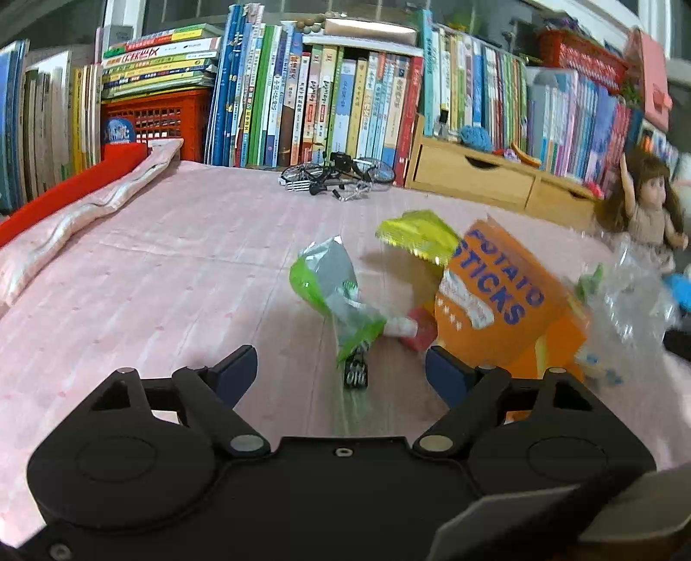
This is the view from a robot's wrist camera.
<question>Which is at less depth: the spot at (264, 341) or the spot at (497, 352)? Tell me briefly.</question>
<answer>The spot at (497, 352), by the look of it.</answer>
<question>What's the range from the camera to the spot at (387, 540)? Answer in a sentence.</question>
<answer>The camera is 3.5 cm from the spot at (387, 540).</answer>
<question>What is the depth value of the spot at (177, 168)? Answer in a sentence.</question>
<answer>The spot at (177, 168) sits about 46.7 cm away.</answer>
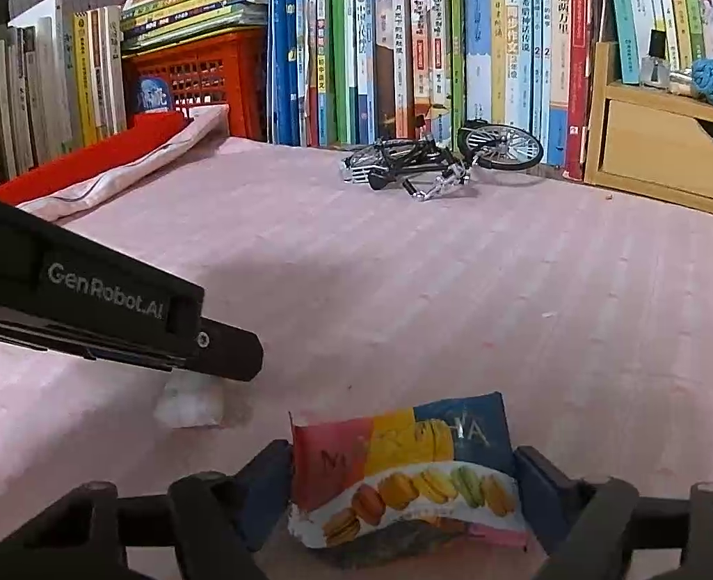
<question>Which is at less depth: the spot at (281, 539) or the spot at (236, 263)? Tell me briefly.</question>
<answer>The spot at (281, 539), by the look of it.</answer>
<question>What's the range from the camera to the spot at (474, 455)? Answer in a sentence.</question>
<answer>The camera is 12.2 cm from the spot at (474, 455).</answer>
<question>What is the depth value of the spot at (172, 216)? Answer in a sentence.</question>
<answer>The spot at (172, 216) sits about 40.2 cm away.</answer>
